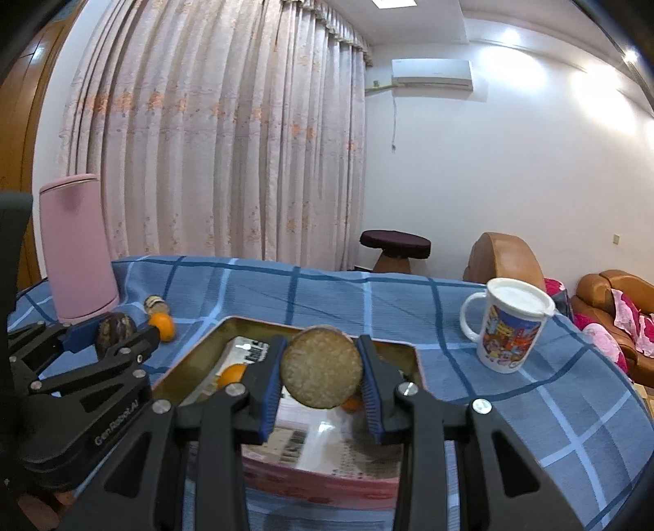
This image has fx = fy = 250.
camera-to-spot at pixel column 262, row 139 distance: 131 cm
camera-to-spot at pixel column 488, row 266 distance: 110 cm
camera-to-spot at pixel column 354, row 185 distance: 230 cm
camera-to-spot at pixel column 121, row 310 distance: 31 cm
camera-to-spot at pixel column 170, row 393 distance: 16 cm
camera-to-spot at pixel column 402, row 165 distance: 222 cm
